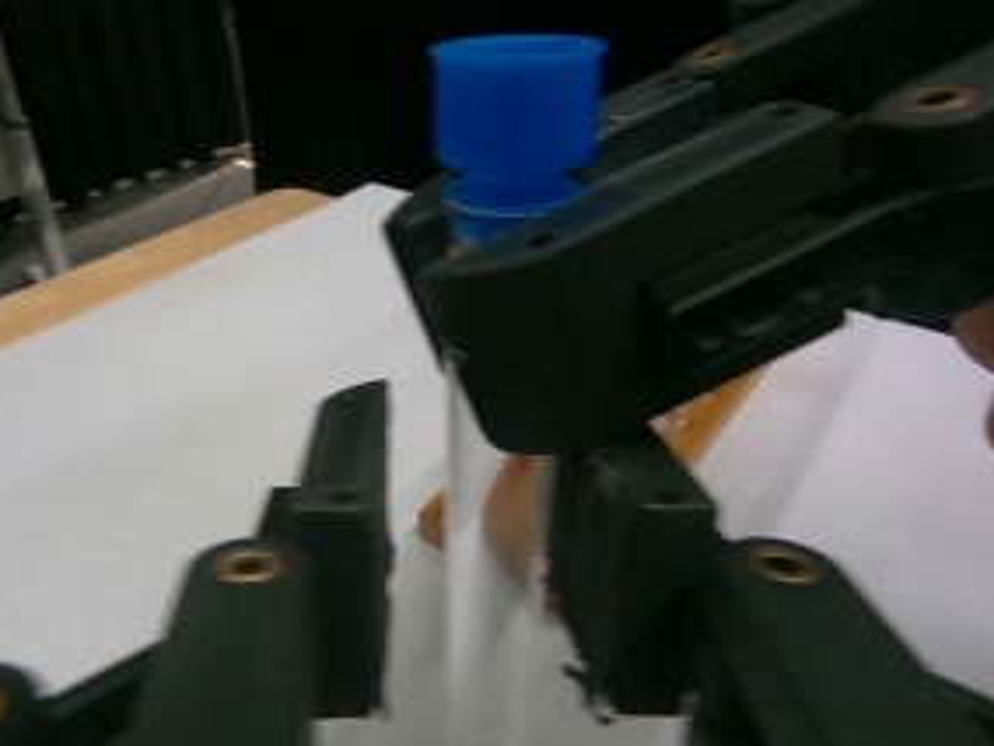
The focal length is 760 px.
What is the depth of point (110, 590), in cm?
27.1
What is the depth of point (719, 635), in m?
0.067
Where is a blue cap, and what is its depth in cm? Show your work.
Position in the image: (516, 78)
Edge pixels: (435, 124), (596, 124)
Size in pixels = 596 - 435 = 161 px
True size ≈ 1.6 cm
Distance from the camera = focal length × true size / size in pixels = 760 × 1.6 / 161 = 7.6 cm
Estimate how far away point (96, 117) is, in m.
2.195
